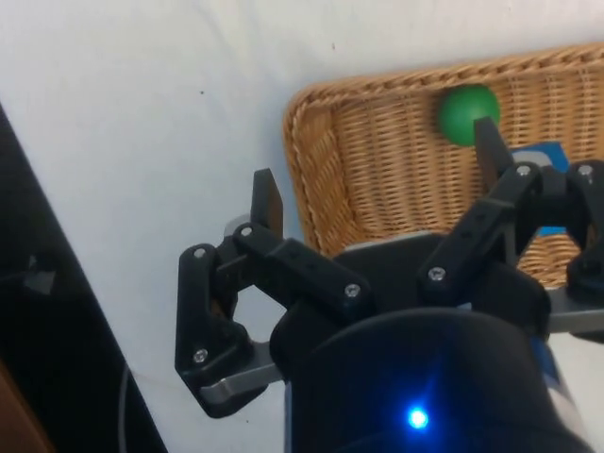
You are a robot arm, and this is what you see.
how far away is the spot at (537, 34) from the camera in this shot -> around 0.410m
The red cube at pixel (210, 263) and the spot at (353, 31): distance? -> red cube not visible
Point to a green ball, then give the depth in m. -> (464, 111), 0.391m
